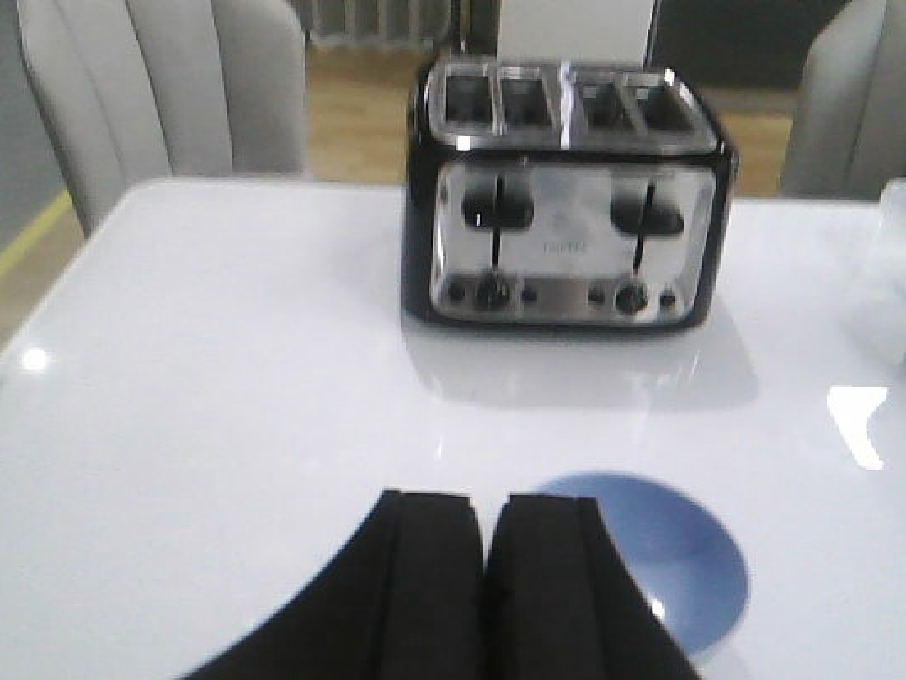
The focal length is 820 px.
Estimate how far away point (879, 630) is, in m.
0.48
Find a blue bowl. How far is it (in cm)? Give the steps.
Pixel: (681, 556)
Opposite edges: (599, 473), (734, 623)
Size in pixels = sqrt((734 - 599)^2 + (623 - 473)^2) = 202 px
Physical size: about 11.6 cm
Distance = focal length * physical size / size in pixels = 820 * 11.6 / 202 = 47.1 cm
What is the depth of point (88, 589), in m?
0.48
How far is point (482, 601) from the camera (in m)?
0.09
